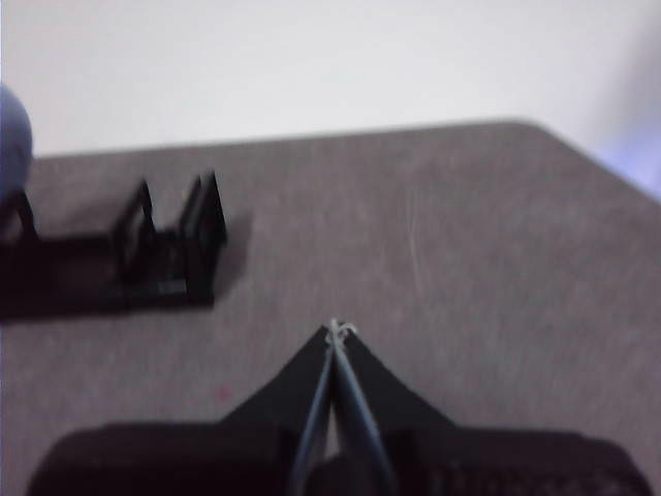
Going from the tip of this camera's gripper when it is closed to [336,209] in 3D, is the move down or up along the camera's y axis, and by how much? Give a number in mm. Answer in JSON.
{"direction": "up", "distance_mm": 69}

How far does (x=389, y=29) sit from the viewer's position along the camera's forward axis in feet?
2.25

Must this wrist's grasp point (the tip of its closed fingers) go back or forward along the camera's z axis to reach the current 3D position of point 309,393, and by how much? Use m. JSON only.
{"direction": "back", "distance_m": 0.043}

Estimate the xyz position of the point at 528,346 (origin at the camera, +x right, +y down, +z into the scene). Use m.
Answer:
(0.138, 0.073, 0.341)

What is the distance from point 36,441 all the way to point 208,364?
0.11 m

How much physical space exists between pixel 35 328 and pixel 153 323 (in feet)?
0.31

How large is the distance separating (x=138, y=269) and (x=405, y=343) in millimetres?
248

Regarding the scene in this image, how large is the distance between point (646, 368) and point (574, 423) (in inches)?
3.09

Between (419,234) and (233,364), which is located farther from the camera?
(419,234)

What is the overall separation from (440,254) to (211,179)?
0.23 metres

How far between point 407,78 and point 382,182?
0.758 feet

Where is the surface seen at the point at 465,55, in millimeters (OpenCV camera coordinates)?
(193, -293, 716)

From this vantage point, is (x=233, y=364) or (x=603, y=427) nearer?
(x=603, y=427)

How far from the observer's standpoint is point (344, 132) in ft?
2.48

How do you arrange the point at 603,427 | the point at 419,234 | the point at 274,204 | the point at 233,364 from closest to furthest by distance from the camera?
the point at 603,427 → the point at 233,364 → the point at 419,234 → the point at 274,204

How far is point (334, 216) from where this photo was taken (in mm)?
517

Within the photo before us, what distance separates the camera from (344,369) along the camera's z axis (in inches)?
4.13

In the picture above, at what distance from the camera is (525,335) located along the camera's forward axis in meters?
0.35

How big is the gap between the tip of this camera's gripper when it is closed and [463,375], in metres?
0.21

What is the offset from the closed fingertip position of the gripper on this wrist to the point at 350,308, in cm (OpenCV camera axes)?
(1.0, 2.6, 25.1)

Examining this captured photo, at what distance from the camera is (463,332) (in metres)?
0.36

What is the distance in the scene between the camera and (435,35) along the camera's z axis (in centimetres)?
69.7

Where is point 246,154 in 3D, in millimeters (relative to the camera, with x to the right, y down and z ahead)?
(-137, -137, 692)

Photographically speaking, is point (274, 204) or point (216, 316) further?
point (274, 204)

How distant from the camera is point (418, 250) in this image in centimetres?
45.3

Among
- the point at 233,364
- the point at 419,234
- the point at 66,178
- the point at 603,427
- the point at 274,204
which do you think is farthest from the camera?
the point at 66,178

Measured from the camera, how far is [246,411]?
0.08m
